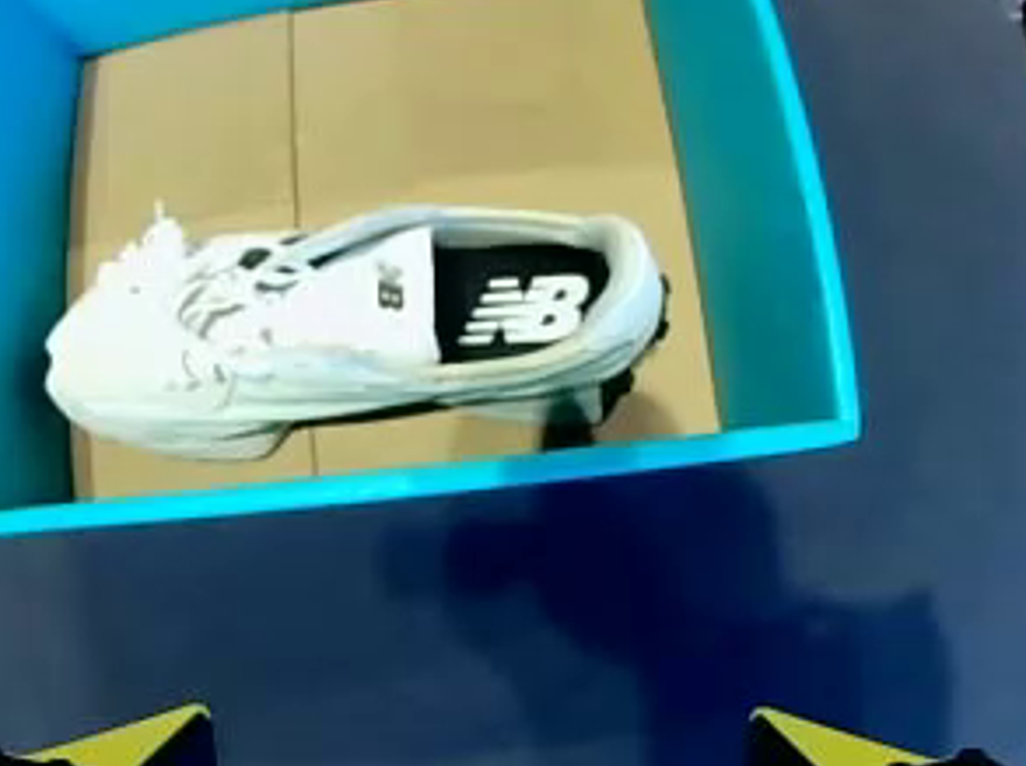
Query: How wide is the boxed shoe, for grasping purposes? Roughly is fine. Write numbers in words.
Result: eight centimetres
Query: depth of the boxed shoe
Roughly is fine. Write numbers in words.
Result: twenty-seven centimetres
